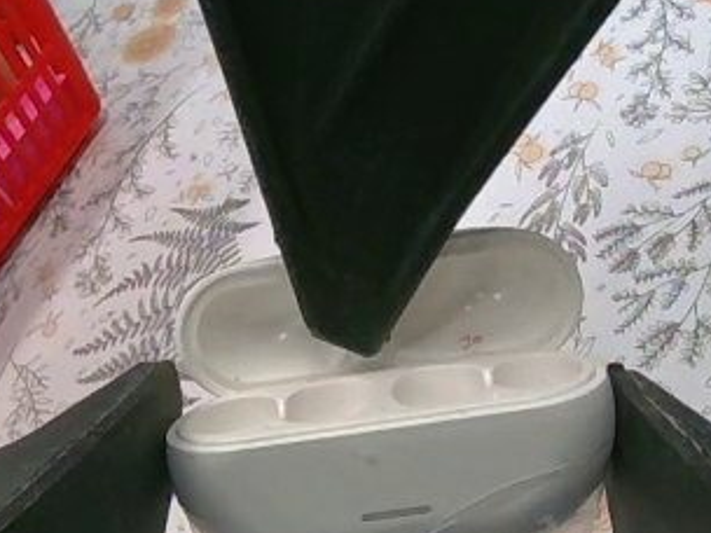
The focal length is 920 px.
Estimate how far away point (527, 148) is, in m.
0.46
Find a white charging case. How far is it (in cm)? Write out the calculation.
Position in the image: (461, 442)
Edges: (169, 435), (607, 373)
Apparent size = √((607 − 169)² + (435 − 373)²) = 442 px
Real size ≈ 6.4 cm
Distance from the camera = focal length × real size / apparent size = 920 × 6.4 / 442 = 13.3 cm
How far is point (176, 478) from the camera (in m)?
0.13
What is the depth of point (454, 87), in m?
0.13
